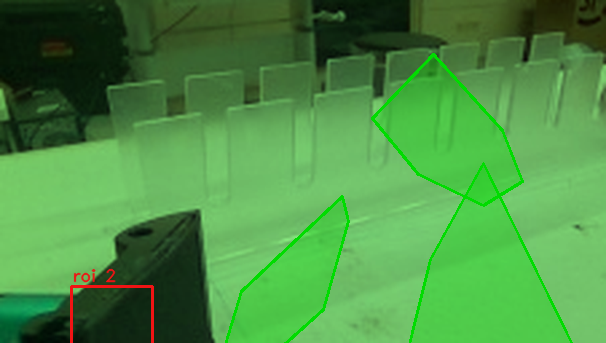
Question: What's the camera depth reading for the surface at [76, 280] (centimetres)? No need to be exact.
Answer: Approx. 26cm

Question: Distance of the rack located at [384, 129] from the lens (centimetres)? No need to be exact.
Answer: Approx. 28cm

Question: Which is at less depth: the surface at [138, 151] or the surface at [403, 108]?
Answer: The surface at [138, 151]

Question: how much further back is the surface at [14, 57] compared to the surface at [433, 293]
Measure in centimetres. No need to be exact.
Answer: Approx. 233cm

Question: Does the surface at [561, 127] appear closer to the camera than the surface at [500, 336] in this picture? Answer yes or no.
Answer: No

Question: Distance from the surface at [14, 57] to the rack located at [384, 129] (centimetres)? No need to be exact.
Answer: Approx. 261cm

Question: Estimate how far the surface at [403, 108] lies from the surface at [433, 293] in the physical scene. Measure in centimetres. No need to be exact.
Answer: Approx. 9cm

